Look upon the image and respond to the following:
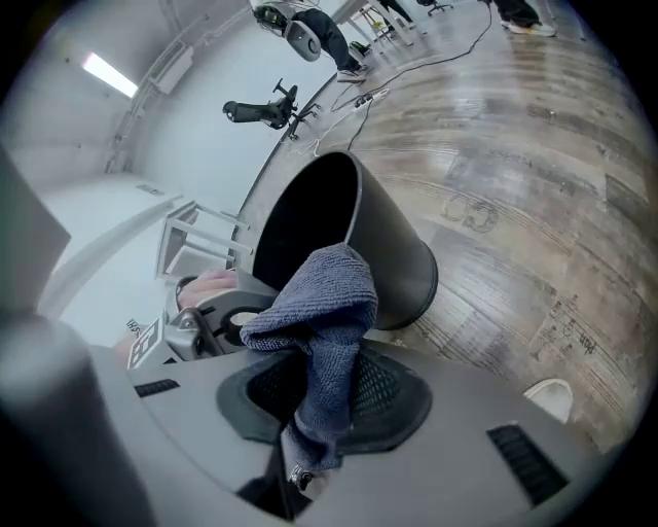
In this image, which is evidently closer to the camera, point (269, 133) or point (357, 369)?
point (357, 369)

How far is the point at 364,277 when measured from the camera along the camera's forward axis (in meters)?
0.079

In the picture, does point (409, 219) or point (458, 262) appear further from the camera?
point (409, 219)

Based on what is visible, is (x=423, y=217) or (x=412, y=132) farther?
(x=412, y=132)

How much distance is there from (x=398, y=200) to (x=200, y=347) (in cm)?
48.0

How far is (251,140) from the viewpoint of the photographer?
2.458m

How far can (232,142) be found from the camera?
232.6 centimetres

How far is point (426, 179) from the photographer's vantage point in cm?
32.5

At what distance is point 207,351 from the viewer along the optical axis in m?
0.131

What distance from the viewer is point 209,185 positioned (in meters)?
2.553

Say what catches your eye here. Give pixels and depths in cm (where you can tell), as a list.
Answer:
- blue-grey cloth (330, 330): 8.3 cm
- bin (396, 253)

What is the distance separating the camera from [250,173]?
2812mm

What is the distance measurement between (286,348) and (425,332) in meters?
0.276

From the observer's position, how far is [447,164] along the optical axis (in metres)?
0.287

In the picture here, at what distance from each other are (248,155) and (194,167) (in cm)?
111.4

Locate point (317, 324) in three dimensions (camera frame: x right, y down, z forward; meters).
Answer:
(-0.005, 0.035, 0.082)

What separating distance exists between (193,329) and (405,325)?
0.330m

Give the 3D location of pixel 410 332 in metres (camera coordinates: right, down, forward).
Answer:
(0.163, 0.137, 0.266)
